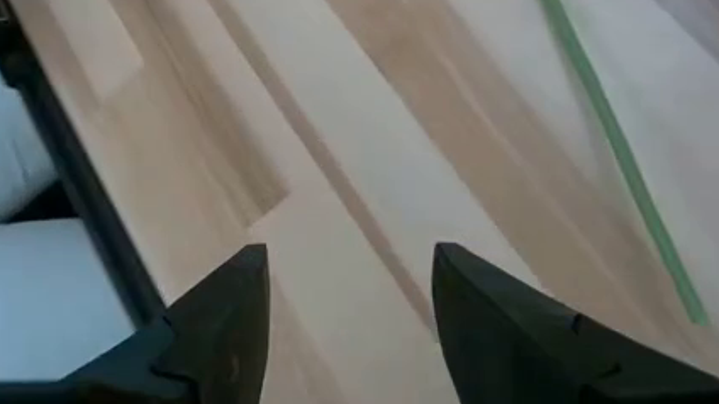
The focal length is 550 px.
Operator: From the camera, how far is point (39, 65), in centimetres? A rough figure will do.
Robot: 28 cm.
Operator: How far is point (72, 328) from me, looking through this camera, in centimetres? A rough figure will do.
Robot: 42 cm.
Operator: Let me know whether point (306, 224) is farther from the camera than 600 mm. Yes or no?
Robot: No.
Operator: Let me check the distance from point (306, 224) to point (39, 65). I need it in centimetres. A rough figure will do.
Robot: 18 cm.
